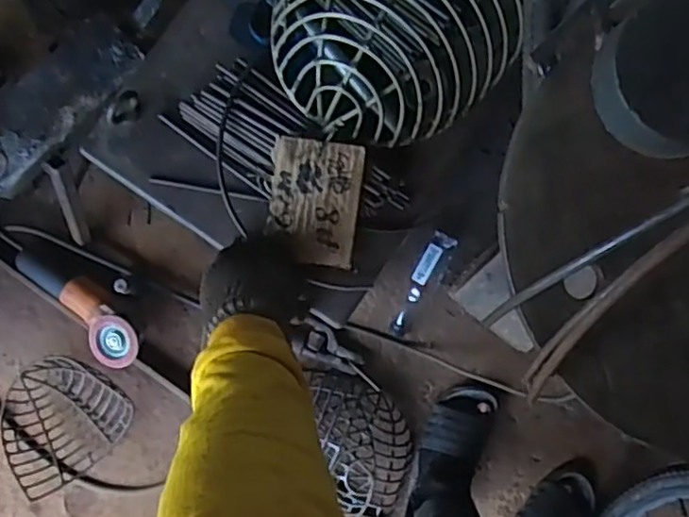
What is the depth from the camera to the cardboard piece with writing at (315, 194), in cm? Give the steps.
Edge pixels: (321, 141), (304, 263)
Real span parallel to the image plane ≈ 11.9 cm
Apparent span = √((321 − 304)² + (263 − 141)²) = 123 px
Focal length ≈ 650 px
Depth = focal length × real span ÷ apparent span = 650 × 11.9 ÷ 123 = 62.9 cm
